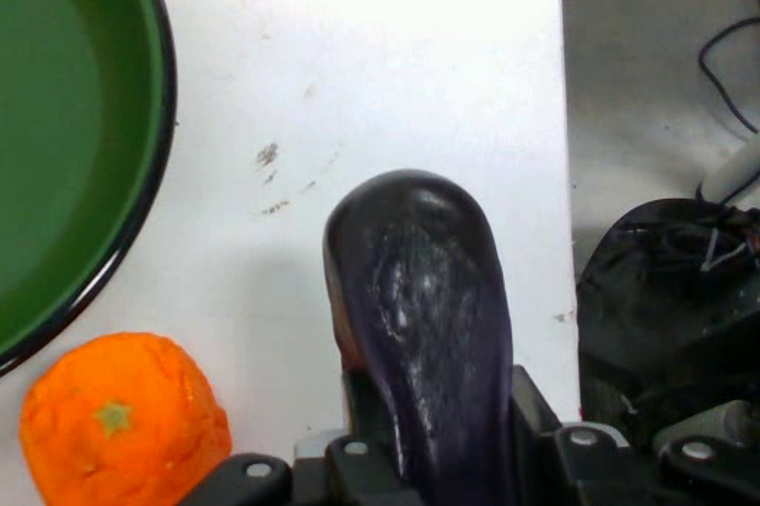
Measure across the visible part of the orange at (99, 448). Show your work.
Physical size ≈ 5.8 cm
Edge pixels: (42, 500), (195, 362)
Size in the image = √((195 - 42)² + (500 - 362)²) = 206 px
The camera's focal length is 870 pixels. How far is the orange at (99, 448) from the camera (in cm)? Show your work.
Depth = focal length · physical size / size in the image = 870 · 5.8 / 206 = 24.5 cm
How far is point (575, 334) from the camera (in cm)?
29.8
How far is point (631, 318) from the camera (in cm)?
74.4
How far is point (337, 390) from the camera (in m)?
0.291
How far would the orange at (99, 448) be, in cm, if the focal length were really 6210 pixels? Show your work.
Depth = focal length · physical size / size in the image = 6210 · 5.8 / 206 = 174.8 cm
